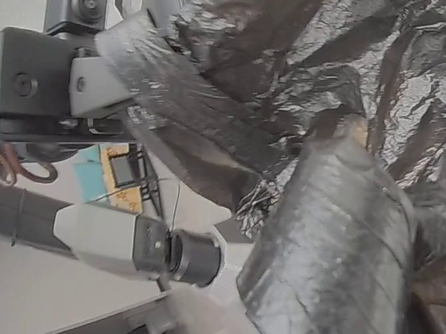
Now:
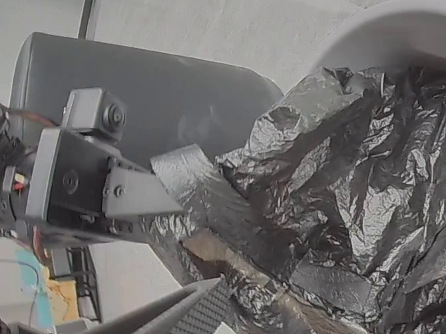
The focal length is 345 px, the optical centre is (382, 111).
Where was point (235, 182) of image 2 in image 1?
moved
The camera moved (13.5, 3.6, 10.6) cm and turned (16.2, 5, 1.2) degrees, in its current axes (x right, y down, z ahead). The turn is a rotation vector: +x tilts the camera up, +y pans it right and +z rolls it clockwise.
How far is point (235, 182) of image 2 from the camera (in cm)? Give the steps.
Same point in image 1: it moved, so can't triangulate
Depth ≈ 17.3 cm
